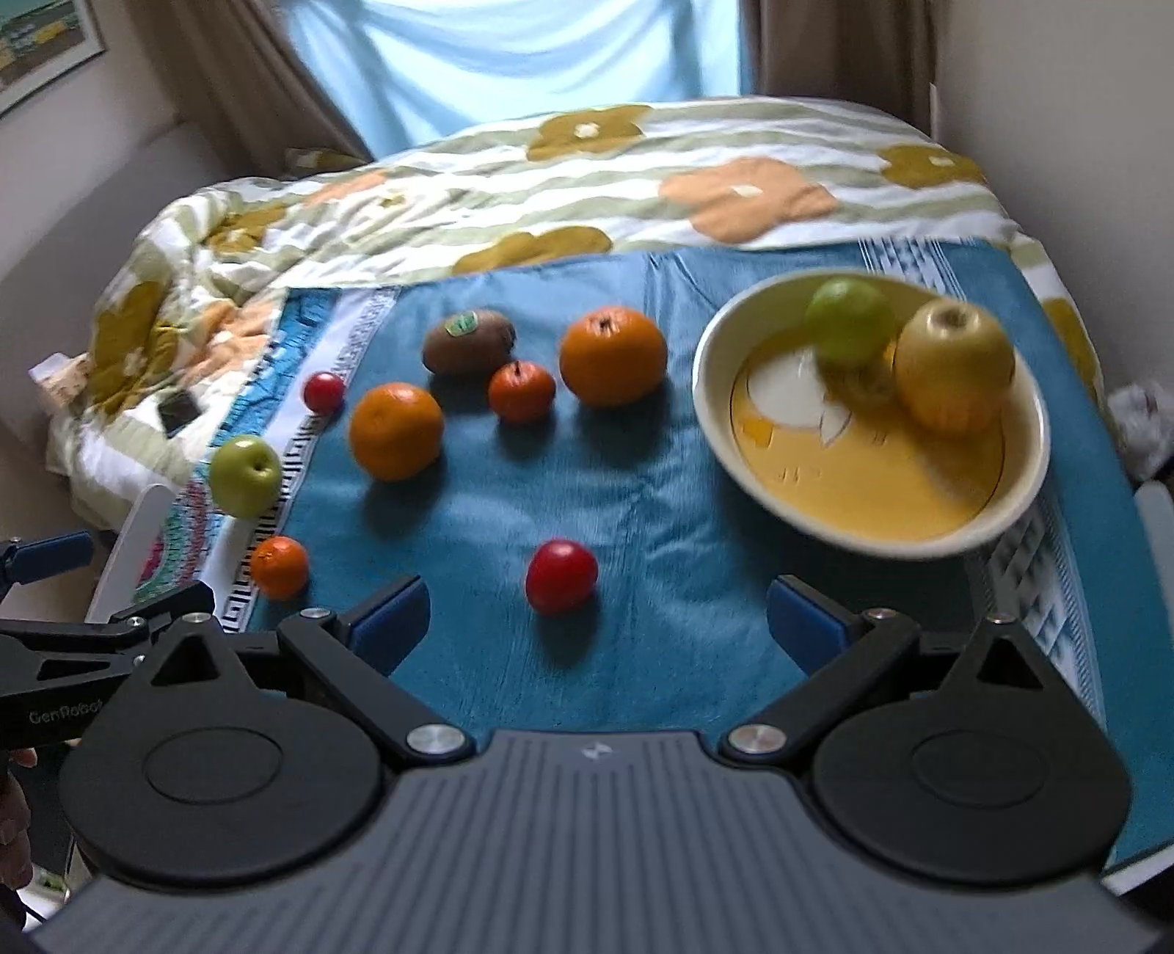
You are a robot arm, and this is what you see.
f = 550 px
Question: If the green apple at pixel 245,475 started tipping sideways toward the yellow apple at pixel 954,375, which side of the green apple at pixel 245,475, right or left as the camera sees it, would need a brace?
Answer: Right.

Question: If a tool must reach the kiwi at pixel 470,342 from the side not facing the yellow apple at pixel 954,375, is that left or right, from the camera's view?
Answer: Left.

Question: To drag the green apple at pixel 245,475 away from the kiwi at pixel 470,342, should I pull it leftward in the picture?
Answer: Yes.

